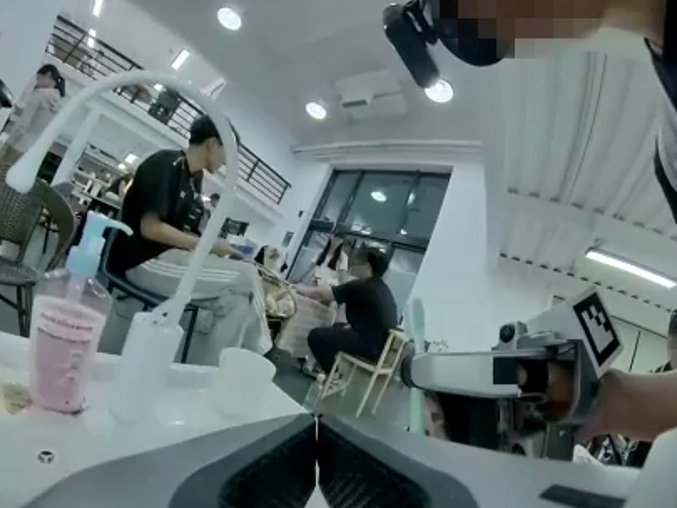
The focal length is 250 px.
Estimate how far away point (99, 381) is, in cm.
23.1
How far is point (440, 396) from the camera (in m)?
0.17
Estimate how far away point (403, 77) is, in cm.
366.7
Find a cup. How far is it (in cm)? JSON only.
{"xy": [244, 373], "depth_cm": 31.6}
